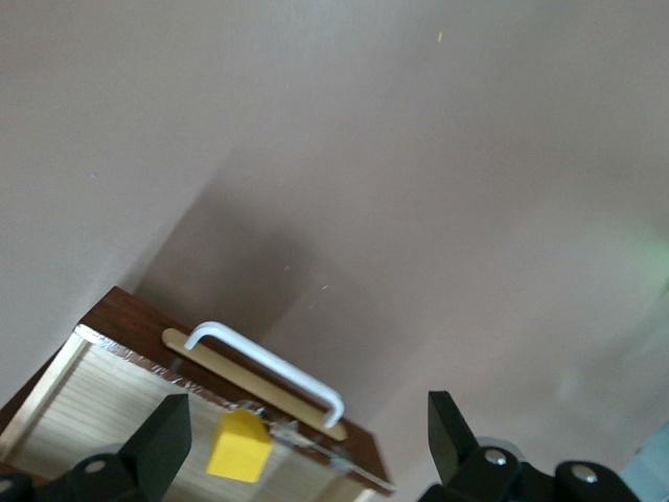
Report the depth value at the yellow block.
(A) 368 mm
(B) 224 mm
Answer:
A
